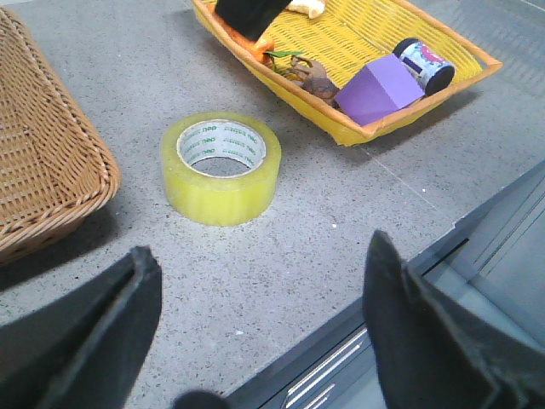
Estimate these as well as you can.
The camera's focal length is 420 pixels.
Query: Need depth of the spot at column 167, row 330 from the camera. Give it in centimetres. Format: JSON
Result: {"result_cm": 31}
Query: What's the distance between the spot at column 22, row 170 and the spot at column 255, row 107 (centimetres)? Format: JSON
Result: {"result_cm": 26}
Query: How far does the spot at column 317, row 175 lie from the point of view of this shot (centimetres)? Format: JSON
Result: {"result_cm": 44}
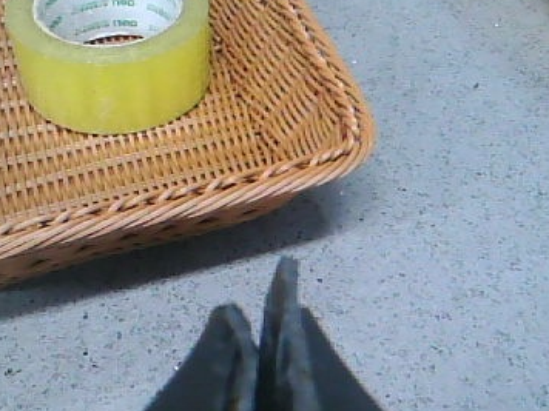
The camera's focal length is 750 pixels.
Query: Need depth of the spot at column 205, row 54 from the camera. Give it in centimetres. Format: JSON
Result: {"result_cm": 43}
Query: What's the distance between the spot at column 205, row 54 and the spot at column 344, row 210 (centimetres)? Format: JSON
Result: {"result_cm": 12}
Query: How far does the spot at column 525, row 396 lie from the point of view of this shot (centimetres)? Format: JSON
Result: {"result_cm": 34}
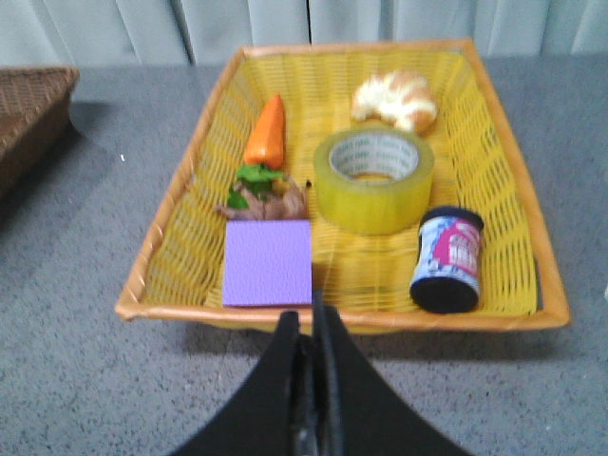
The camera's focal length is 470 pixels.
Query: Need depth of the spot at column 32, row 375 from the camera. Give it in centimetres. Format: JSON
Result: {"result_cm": 35}
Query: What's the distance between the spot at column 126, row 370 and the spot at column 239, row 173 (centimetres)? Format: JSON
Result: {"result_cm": 19}
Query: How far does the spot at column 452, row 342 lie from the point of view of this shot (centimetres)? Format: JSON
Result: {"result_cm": 34}
